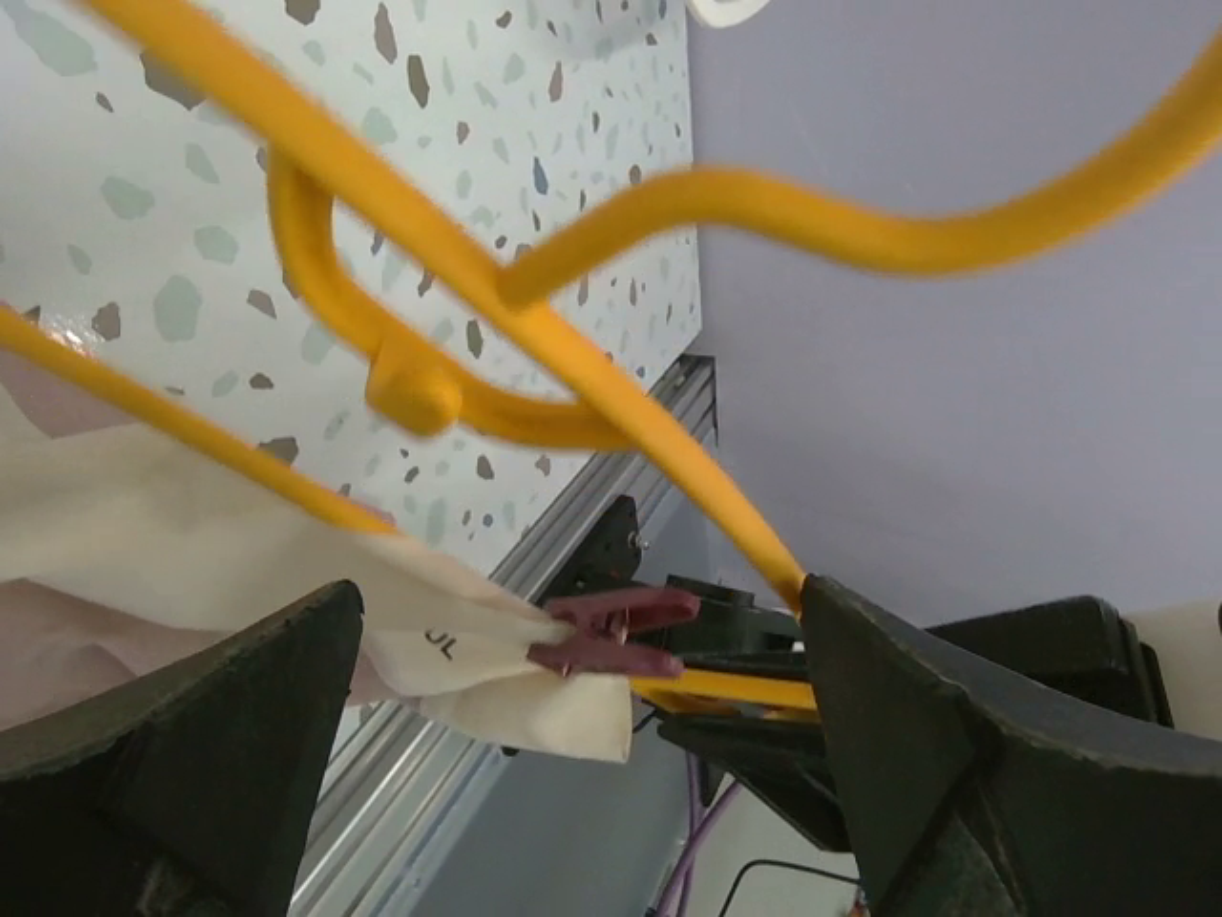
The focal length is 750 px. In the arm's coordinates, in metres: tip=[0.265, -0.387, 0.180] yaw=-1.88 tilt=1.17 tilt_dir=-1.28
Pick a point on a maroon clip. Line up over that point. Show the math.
Maroon clip: pixel (611, 631)
Spot straight below the gripper: (86, 469)
Offset right in the image ~ 0.030 m
Offset up in the image ~ -0.027 m
Image right, in the arm's axes = (cos(yaw), sin(yaw)) = (cos(-1.88), sin(-1.88)) = (-0.304, -0.953)
Image up, in the arm's axes = (-sin(yaw), cos(yaw)) = (0.953, -0.304)
Move = offset right * image right + offset up * image up = 0.030 * (-0.304, -0.953) + (-0.027) * (0.953, -0.304) = (-0.035, -0.020) m
Target = tip + move = (0.265, -0.387) + (-0.035, -0.020) = (0.230, -0.407) m
Length of the move = sqrt((-0.035)**2 + (-0.020)**2) = 0.040 m
Lined up before the move (within 0.02 m)? 0.040 >= 0.02, so no
